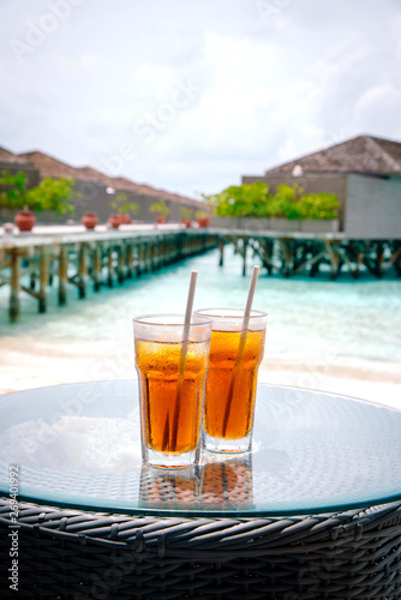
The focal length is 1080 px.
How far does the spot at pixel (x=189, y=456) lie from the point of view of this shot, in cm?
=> 110.9 cm
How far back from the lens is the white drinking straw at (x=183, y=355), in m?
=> 1.091 m
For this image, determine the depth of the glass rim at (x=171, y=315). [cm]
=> 116.2 cm
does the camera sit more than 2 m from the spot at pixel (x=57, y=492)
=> no
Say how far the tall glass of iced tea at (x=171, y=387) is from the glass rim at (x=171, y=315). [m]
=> 0.094 m
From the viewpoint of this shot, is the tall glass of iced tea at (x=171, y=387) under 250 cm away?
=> yes
